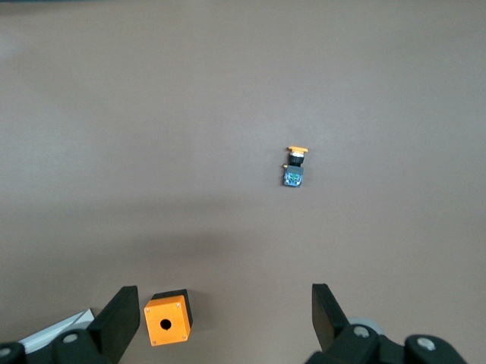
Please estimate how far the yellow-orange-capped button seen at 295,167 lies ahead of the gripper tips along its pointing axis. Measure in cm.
41.0 cm
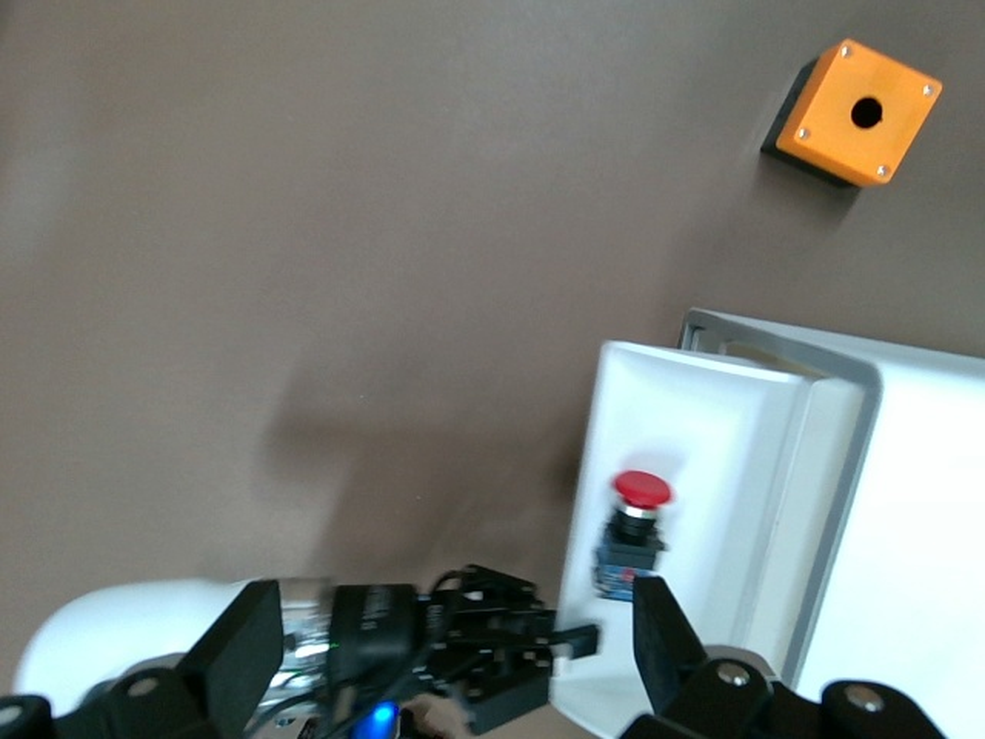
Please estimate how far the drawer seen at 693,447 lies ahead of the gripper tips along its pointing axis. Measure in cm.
20.5 cm
